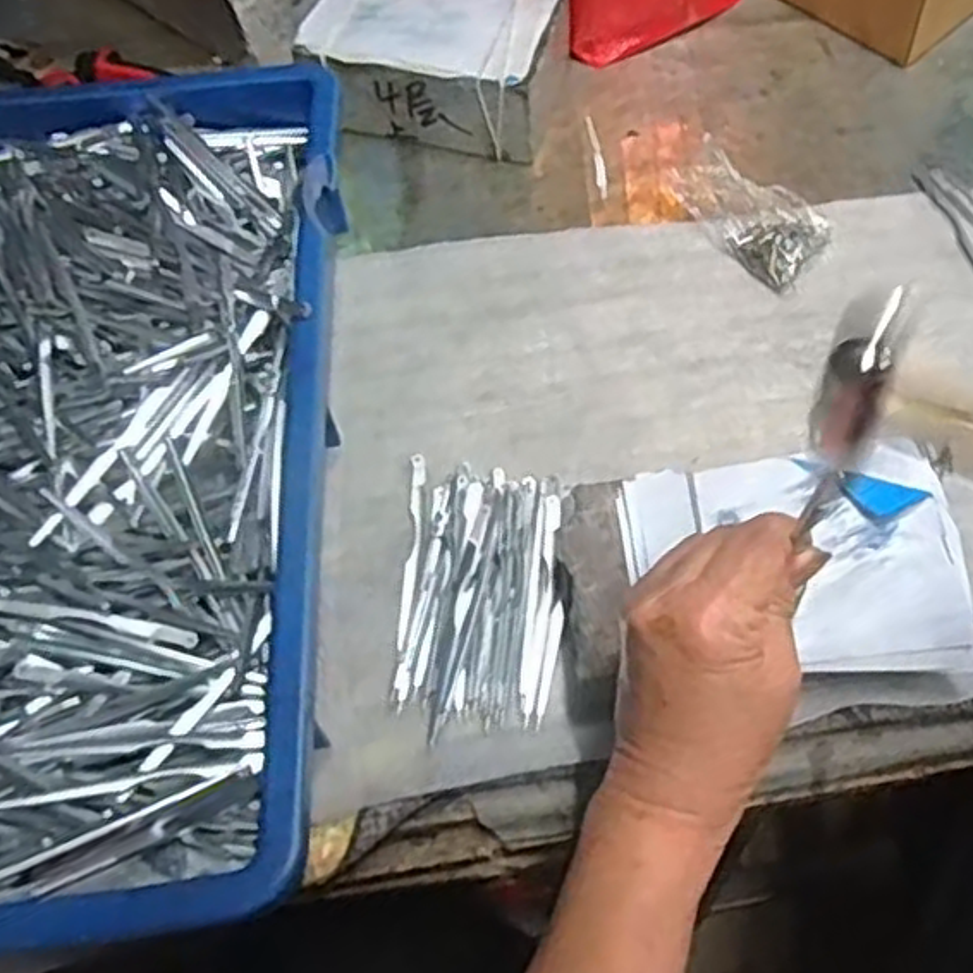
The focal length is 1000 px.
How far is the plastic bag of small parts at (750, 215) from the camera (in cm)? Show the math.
Opposite edges: (686, 161), (811, 266)
True size ≈ 9.6 cm
Size in pixels = sqrt((811 - 686)^2 + (266 - 161)^2) = 163 px
Depth = focal length * true size / size in pixels = 1000 * 9.6 / 163 = 58.9 cm
